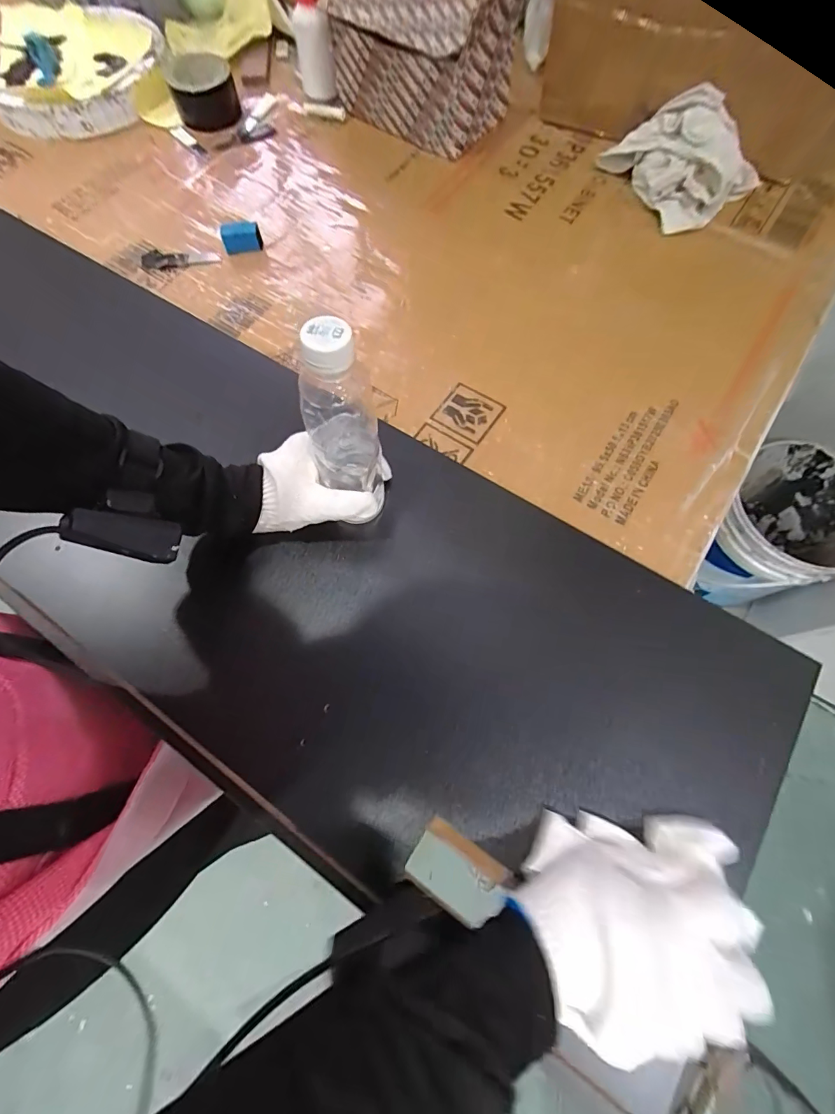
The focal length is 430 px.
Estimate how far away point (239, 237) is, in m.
0.549
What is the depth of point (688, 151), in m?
0.493
